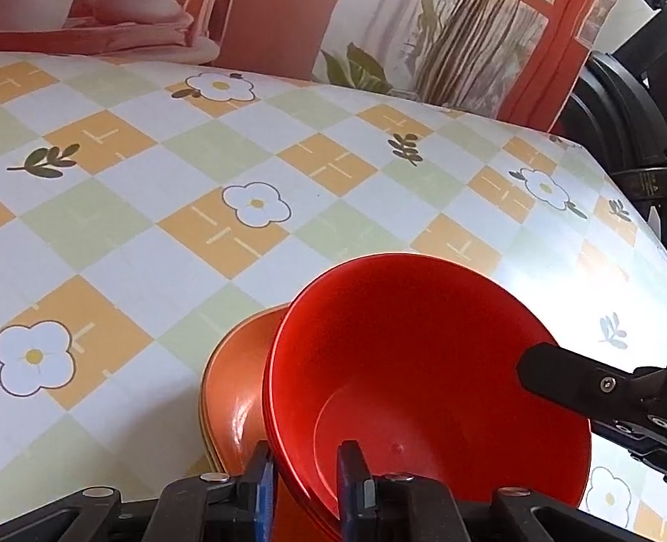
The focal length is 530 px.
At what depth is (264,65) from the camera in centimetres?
57.5

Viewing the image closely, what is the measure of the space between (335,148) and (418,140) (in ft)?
0.307

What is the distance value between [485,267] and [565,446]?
0.205 m

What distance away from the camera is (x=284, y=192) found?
0.345 m

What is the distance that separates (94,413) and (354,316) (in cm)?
12.0

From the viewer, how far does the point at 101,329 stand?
23.6 centimetres

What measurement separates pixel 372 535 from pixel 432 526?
2.3 cm

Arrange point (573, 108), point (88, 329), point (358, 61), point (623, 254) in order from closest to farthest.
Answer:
point (88, 329)
point (623, 254)
point (358, 61)
point (573, 108)

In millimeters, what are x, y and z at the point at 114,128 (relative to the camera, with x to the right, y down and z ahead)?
(-147, -100, 334)

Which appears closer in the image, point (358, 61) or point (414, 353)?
point (414, 353)

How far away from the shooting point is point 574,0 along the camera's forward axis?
1.976ft

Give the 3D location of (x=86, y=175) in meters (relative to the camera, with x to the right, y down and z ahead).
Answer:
(-0.149, -0.061, 0.298)

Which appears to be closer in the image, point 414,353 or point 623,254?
point 414,353

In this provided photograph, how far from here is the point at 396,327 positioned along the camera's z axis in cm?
20.3

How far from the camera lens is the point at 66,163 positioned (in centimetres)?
29.9

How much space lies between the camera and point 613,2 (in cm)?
61.4

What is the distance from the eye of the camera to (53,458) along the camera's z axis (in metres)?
0.188

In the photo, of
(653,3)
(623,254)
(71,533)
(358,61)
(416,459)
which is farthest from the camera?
(653,3)

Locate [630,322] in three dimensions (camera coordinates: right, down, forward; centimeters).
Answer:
(24.9, 3.7, 39.5)

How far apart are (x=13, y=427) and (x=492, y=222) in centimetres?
35.5

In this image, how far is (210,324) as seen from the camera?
0.259 meters

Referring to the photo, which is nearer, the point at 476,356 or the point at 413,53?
the point at 476,356

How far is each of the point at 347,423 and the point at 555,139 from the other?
52.7 centimetres
